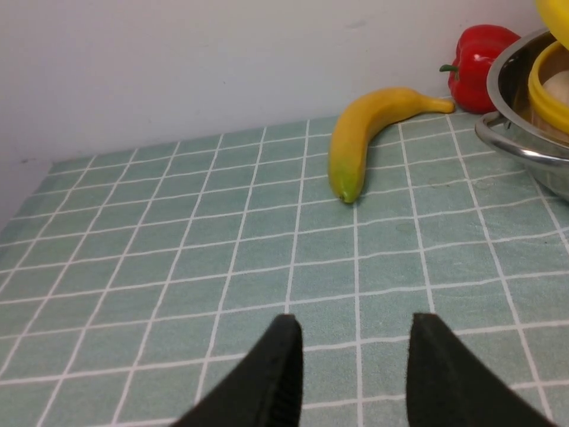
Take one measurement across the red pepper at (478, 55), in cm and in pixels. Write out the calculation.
Actual size ≈ 7.8 cm
Edge pixels: (461, 107), (489, 24)
Size in pixels = √((489 − 461)² + (107 − 24)²) = 88 px
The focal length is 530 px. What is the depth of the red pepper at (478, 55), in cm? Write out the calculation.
Depth = focal length × actual size / size in pixels = 530 × 7.8 / 88 = 47.0 cm
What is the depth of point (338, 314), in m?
0.33
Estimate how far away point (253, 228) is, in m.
0.42
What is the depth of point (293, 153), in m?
0.50
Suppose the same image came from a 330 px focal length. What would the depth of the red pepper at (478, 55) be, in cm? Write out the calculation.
Depth = focal length × actual size / size in pixels = 330 × 7.8 / 88 = 29.2 cm
